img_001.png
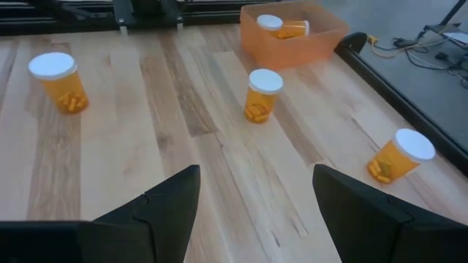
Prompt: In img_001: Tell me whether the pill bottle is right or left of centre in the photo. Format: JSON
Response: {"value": "left"}

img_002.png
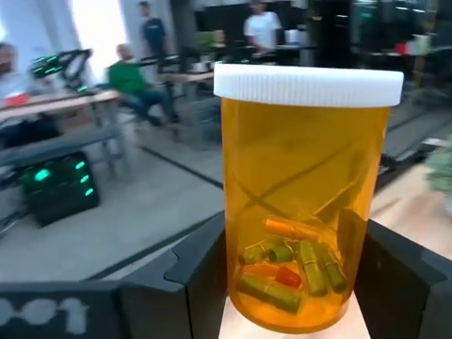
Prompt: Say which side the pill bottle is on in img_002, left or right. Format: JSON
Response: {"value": "right"}

